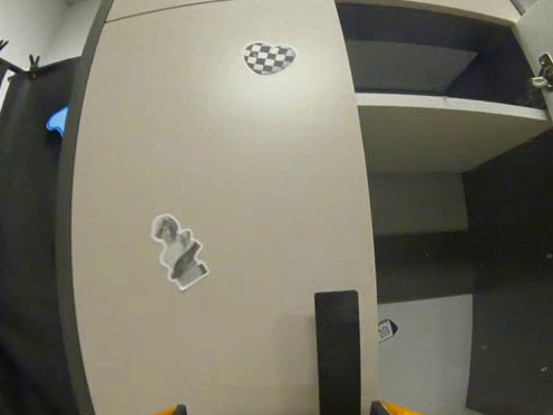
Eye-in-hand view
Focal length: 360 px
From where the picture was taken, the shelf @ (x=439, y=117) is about 15 cm away.
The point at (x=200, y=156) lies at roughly 13 cm from the camera.
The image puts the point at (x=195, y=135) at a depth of 13 cm.
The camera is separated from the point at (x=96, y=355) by 11 cm.
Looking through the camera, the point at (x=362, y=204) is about 12 cm away.
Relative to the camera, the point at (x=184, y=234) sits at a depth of 12 cm.
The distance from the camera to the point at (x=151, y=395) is 11 cm.
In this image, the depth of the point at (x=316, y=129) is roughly 13 cm.
